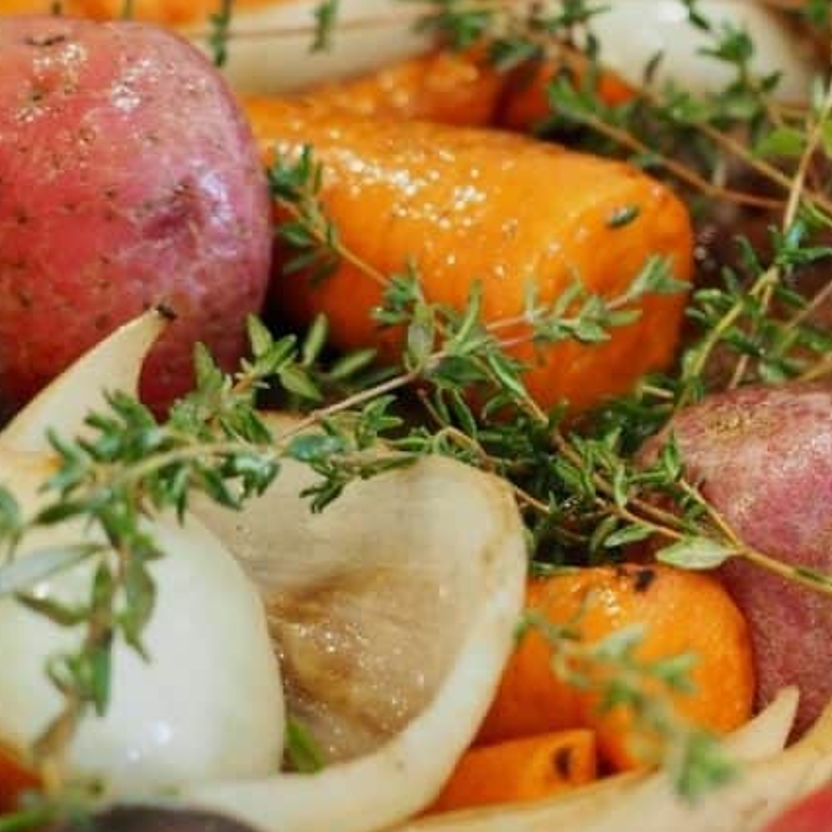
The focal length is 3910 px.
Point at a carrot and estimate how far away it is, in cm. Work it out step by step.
Pixel: (487, 239)
Endpoints: (262, 145), (678, 305)
Apparent size = sqrt((678 - 262)**2 + (305 - 145)**2) = 446 px
True size ~ 6.2 cm
Depth = focal length * true size / apparent size = 3910 * 6.2 / 446 = 54.4 cm
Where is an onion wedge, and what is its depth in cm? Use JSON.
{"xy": [616, 825], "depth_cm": 45.3}
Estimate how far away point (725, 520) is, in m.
0.495
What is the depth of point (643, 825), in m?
0.453
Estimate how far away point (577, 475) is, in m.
0.497
